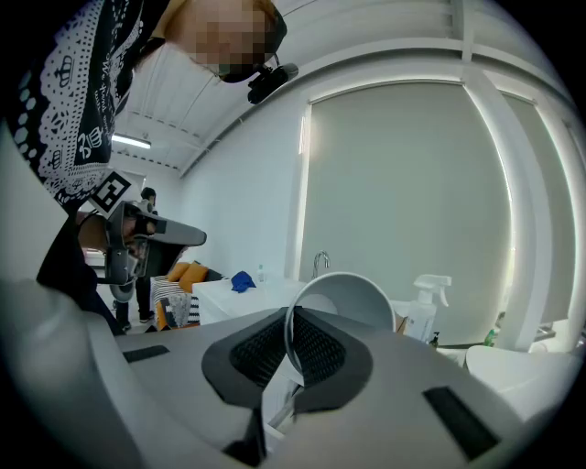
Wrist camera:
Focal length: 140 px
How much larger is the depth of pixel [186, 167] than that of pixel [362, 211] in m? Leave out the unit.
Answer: 1.687
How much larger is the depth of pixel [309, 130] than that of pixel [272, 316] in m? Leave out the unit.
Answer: 0.979
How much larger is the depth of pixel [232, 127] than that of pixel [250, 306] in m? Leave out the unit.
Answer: 1.029
